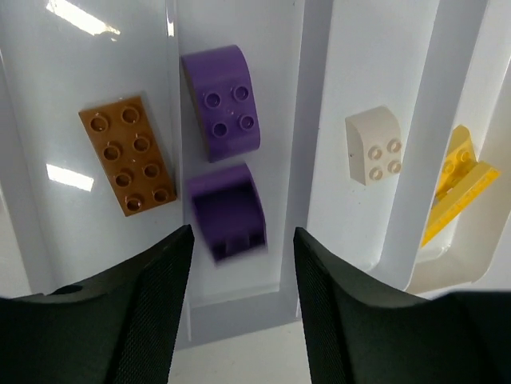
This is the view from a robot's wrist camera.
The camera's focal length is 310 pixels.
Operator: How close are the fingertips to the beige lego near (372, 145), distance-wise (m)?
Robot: approx. 0.120 metres
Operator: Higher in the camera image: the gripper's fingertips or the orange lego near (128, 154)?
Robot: the orange lego near (128, 154)
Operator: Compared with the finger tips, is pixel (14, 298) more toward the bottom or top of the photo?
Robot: bottom
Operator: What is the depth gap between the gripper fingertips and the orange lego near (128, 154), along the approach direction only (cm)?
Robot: approx. 4.4 centimetres
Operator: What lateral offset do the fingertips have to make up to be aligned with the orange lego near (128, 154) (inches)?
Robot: left 2.5 inches
